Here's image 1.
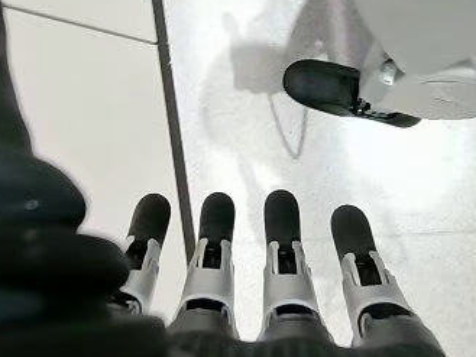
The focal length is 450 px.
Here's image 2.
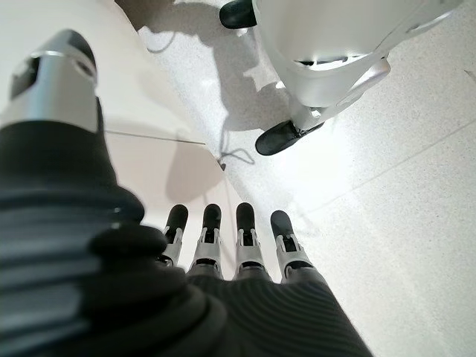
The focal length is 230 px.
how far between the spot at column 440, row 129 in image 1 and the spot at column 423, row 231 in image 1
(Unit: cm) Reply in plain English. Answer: The spot at column 440, row 129 in image 1 and the spot at column 423, row 231 in image 1 sit about 13.6 cm from each other.
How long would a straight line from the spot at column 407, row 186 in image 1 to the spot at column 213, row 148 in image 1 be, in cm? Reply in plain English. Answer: Measured point to point, the spot at column 407, row 186 in image 1 and the spot at column 213, row 148 in image 1 are 26.6 cm apart.
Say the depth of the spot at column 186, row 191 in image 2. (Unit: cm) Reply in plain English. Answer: Seen from the camera, the spot at column 186, row 191 in image 2 lies at a depth of 32.0 cm.
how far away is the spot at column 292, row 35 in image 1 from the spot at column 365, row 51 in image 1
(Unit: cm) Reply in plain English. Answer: The 3D distance between the spot at column 365, row 51 in image 1 and the spot at column 292, row 35 in image 1 comes to 9.9 cm.
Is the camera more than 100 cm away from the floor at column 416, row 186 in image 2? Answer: no
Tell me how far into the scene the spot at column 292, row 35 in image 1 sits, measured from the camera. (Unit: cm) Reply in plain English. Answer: In camera coordinates, the spot at column 292, row 35 in image 1 has a depth of 60.7 cm.
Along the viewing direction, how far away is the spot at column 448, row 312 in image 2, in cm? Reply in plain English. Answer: Seen from the camera, the spot at column 448, row 312 in image 2 lies at a depth of 56.2 cm.
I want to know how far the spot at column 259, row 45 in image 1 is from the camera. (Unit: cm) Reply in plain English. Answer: Looking through the camera, the spot at column 259, row 45 in image 1 is about 61.7 cm away.
